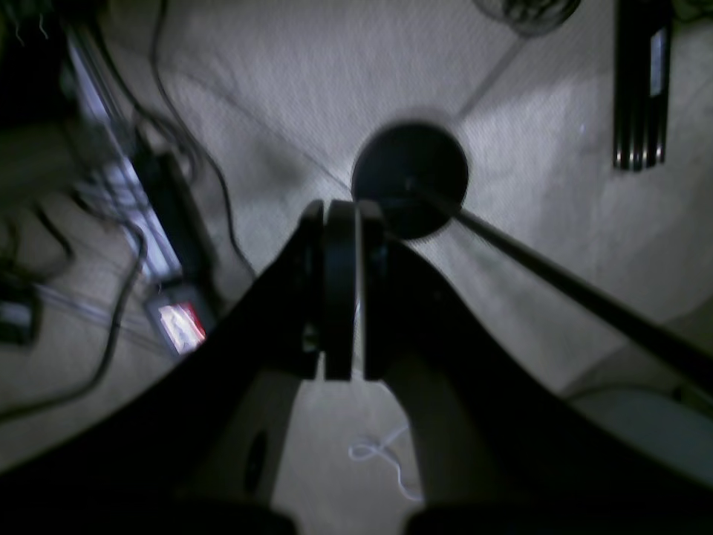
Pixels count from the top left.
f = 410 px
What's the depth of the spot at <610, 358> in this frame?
I'd say 106.3 cm.

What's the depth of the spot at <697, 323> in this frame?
I'd say 108.8 cm.

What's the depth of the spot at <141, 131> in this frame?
I'd say 62.0 cm.

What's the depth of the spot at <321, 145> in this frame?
I'd say 69.1 cm.

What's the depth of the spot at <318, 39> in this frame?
I'd say 62.8 cm.

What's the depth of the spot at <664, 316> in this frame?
I'd say 104.3 cm.

